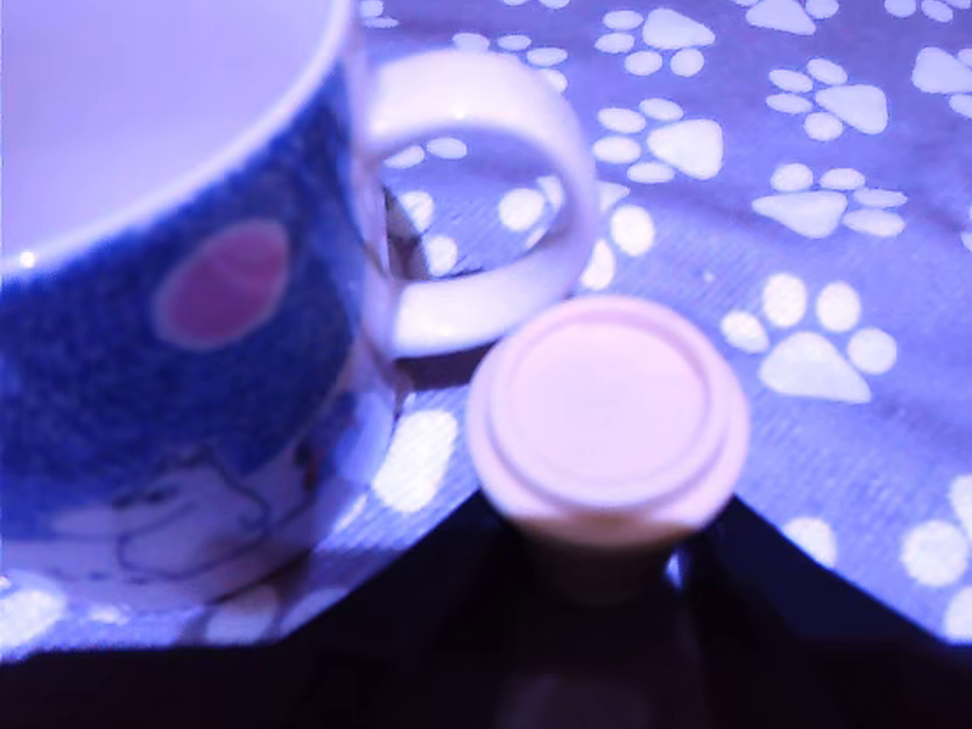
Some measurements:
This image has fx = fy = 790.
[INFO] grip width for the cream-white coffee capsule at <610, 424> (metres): 0.033
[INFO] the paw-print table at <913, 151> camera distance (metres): 0.194
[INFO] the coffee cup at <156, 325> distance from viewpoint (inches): 2.9
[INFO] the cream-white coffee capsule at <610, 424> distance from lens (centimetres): 8.9
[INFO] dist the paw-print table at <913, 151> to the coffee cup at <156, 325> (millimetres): 177
